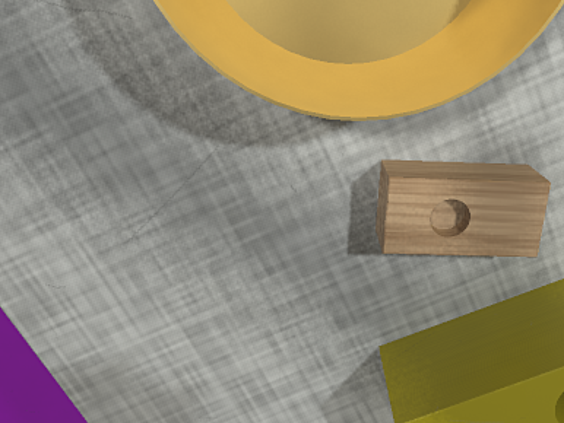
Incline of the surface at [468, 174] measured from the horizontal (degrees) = 89°
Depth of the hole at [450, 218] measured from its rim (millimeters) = 8 millimetres
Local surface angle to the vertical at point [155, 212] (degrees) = 90°
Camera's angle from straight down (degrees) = 22°
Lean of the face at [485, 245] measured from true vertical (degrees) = 90°
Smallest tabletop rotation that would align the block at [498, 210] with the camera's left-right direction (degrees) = 1°
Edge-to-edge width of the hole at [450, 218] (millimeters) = 17 millimetres
